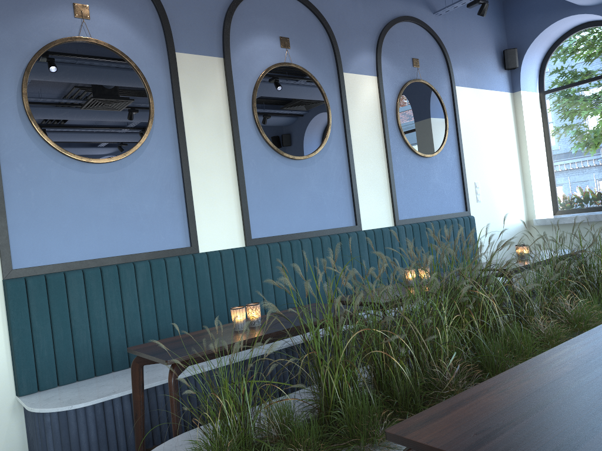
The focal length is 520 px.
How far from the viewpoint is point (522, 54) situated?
673 cm

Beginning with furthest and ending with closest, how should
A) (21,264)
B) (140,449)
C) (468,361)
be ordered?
(21,264), (140,449), (468,361)

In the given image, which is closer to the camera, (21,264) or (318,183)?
(21,264)

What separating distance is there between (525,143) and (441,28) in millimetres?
1954

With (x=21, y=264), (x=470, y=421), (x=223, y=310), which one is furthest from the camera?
(x=223, y=310)

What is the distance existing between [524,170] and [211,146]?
4.58 meters

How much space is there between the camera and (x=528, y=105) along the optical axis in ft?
22.6

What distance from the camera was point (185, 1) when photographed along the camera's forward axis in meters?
4.03

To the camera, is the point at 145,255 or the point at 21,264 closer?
the point at 21,264

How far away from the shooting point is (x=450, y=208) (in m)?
5.88

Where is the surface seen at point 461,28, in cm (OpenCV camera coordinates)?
(192, -237, 626)

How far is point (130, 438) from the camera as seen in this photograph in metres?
2.97

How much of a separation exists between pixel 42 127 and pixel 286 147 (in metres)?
1.92

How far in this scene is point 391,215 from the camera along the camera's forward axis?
5275 millimetres

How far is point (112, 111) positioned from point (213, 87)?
33.6 inches

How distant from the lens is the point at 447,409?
133 centimetres

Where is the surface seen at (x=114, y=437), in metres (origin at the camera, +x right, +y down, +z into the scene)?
(-1.04, 1.19, 2.91)

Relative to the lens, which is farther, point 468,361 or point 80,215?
point 80,215

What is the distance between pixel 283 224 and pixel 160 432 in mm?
1953

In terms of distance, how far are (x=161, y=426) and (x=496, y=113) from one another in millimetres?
5485

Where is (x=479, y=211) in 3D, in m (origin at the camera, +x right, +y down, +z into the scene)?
(2.13, -0.17, 6.22)

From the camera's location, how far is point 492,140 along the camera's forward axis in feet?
21.4

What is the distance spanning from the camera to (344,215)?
488cm
